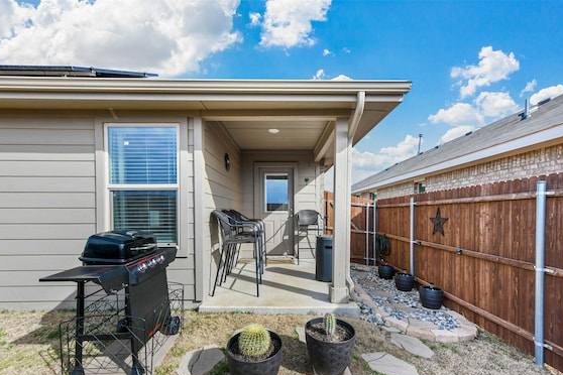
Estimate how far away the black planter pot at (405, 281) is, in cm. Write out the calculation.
Endpoints: (394, 281), (415, 281)
Physical size ≈ 31.2 cm
Size in the image = 415 - 394 = 21 px
Focal length ≈ 250 px
Depth = focal length × physical size / size in the image = 250 × 31.2 / 21 = 371.4 cm
